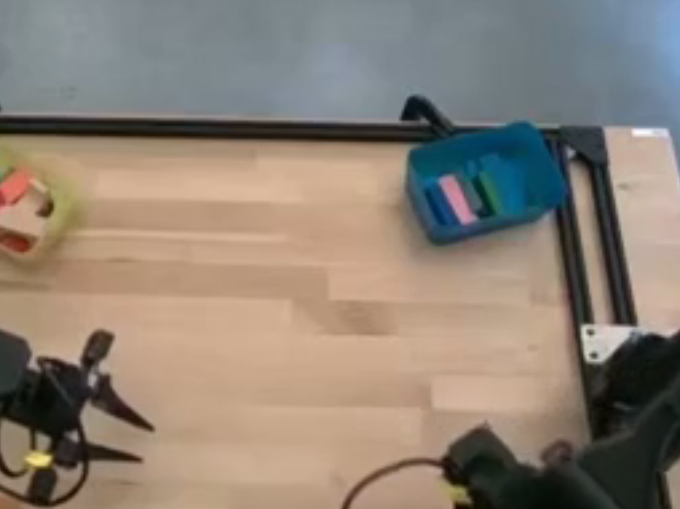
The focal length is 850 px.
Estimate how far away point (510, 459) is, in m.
0.77
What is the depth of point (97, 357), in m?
0.87
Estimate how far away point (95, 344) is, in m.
0.87
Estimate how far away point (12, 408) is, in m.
0.83
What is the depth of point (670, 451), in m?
0.62
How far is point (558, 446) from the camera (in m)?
0.81
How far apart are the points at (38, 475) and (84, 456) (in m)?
0.05
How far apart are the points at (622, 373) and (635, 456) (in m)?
0.33
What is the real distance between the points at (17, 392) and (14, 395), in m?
0.004
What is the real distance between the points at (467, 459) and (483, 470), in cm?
1.7
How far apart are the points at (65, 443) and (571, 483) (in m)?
0.47
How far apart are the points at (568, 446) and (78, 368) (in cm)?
47.0
